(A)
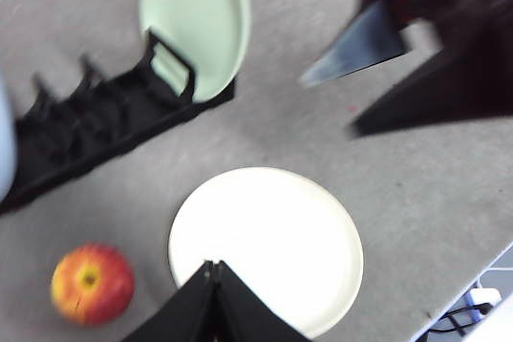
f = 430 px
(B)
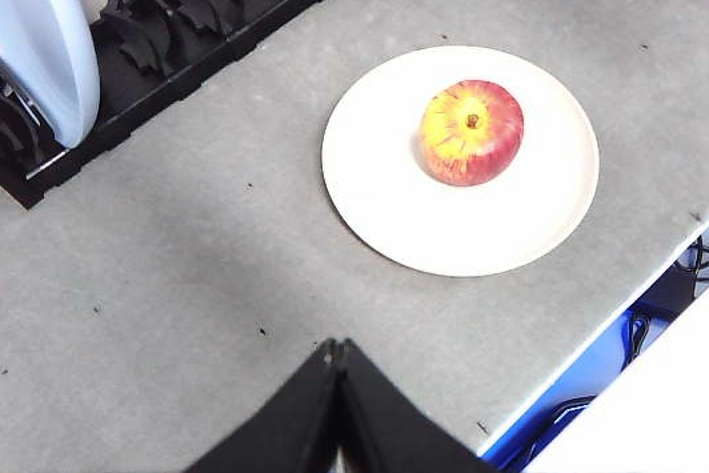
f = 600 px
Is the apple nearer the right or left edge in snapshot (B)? right
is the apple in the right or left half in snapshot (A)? left
